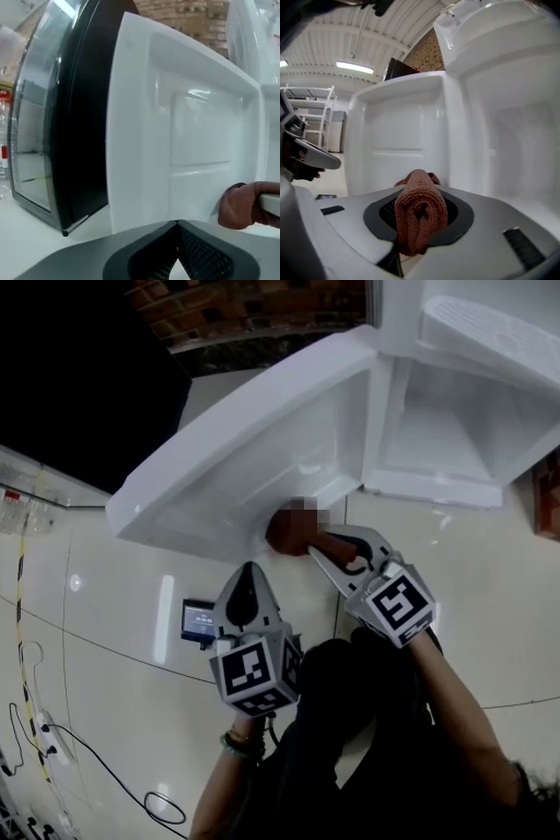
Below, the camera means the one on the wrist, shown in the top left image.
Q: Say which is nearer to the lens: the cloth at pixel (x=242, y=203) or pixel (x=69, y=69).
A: The cloth at pixel (x=242, y=203).
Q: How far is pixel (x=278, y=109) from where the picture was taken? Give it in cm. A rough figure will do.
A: About 21cm.
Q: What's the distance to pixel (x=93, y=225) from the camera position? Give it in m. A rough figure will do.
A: About 0.37m.
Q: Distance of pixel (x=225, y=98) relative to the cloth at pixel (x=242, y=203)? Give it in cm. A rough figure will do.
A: About 19cm.
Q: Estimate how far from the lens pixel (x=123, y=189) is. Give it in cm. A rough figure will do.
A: About 10cm.
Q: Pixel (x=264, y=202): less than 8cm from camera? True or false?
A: False.
